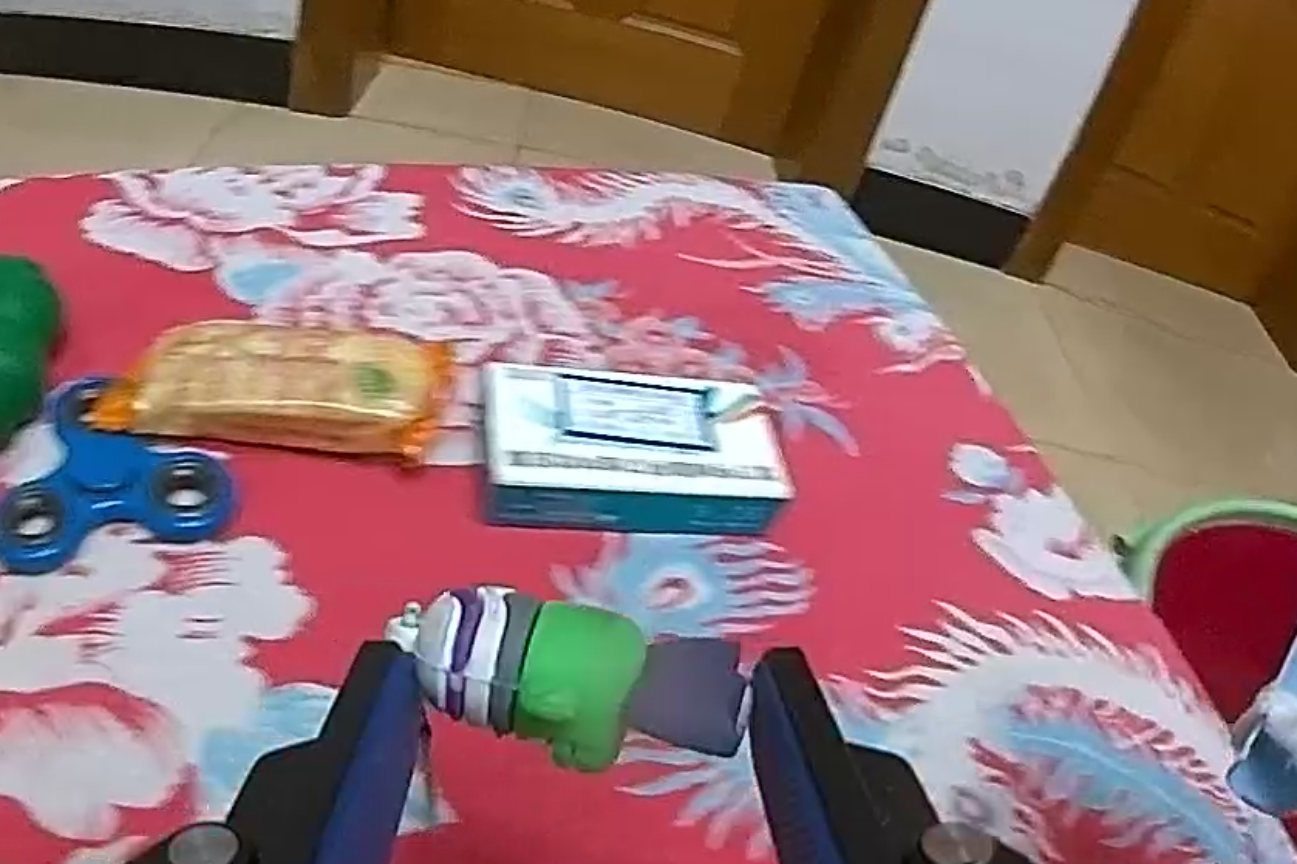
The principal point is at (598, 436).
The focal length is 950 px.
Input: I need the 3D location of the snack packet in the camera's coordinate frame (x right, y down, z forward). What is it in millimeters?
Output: (-109, -12, 259)
